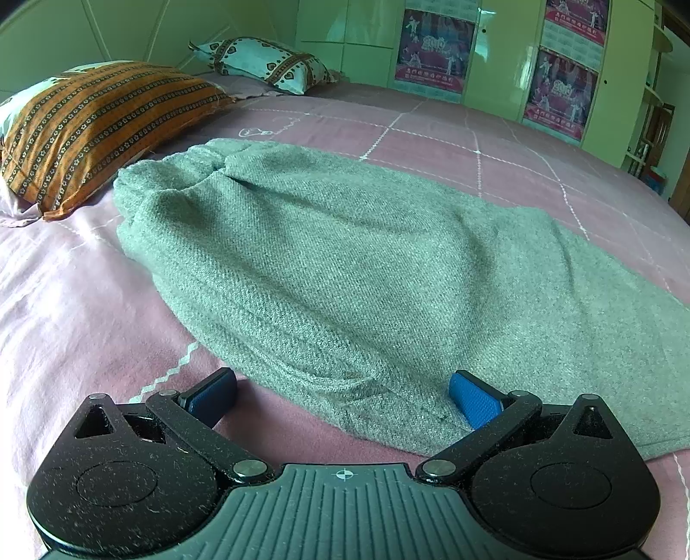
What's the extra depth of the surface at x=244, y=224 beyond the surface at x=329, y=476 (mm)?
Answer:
around 113 mm
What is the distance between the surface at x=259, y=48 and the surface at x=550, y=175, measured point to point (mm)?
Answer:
around 735 mm
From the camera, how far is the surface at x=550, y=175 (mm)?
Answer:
around 434 mm
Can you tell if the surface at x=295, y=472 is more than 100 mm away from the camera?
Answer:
no
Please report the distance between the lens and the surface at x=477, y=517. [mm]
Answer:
around 47 mm
